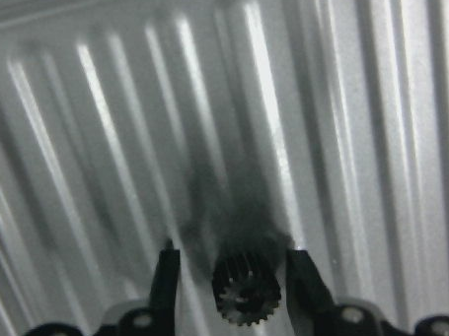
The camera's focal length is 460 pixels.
From this vantage point, how far off is the gear at (247, 290)? Report lengths in inches.
=> It's 5.8 in away.
Please compute the straight-line distance between the gear at (247, 290) and the ribbed metal tray at (238, 60). Report lengths in inches.
=> I'd say 2.9 in.
Not the length, the width: how wide is the gear at (247, 290)? Report lengths in inches.
=> roughly 0.8 in
The ribbed metal tray at (238, 60) is how far from the camera? Report lengths in inches.
=> The camera is 5.4 in from the ribbed metal tray at (238, 60).
